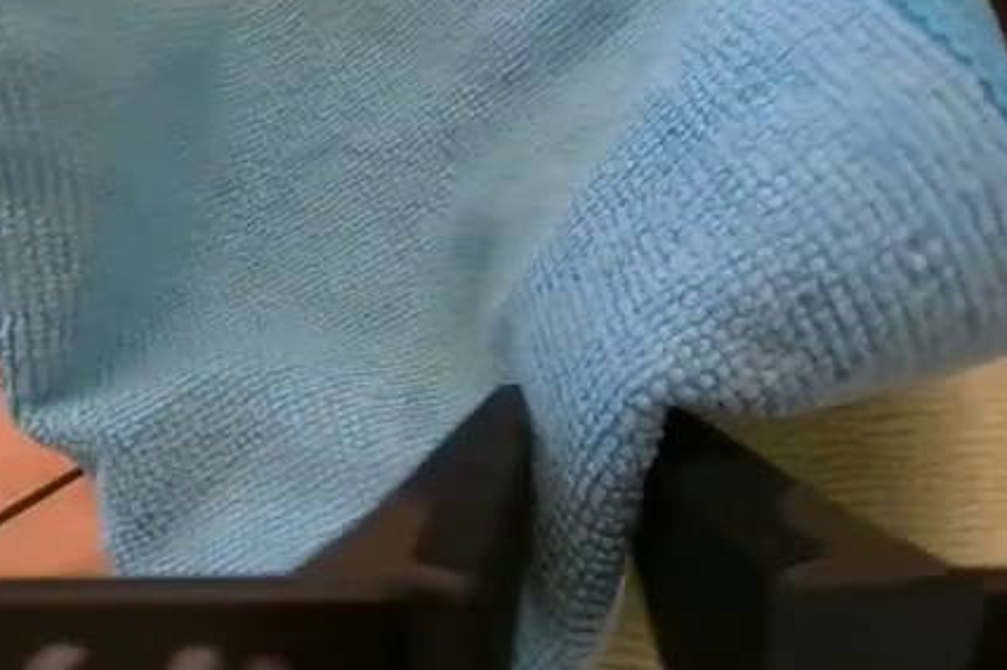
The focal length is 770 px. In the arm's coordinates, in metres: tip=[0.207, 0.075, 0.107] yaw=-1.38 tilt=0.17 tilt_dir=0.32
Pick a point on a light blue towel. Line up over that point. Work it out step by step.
Light blue towel: at (395, 133)
Going straight down, the gripper lands at: (573, 416)
Gap right in the picture ≈ -0.029 m
Gap up in the picture ≈ 0.040 m
Picture right, in the arm's axes = (cos(yaw), sin(yaw)) = (cos(-1.38), sin(-1.38)) = (0.190, -0.982)
Picture up, in the arm's axes = (-sin(yaw), cos(yaw)) = (0.982, 0.190)
Move = gap right × picture right + gap up × picture up = -0.029 × (0.190, -0.982) + 0.040 × (0.982, 0.190) = (0.034, 0.036) m
Goal = tip + move = (0.207, 0.075) + (0.034, 0.036) = (0.241, 0.111) m
Length of the move = √(0.034² + 0.036²) = 0.050 m
Lined up already (within 0.02 m)? 0.050 ≥ 0.02, so no
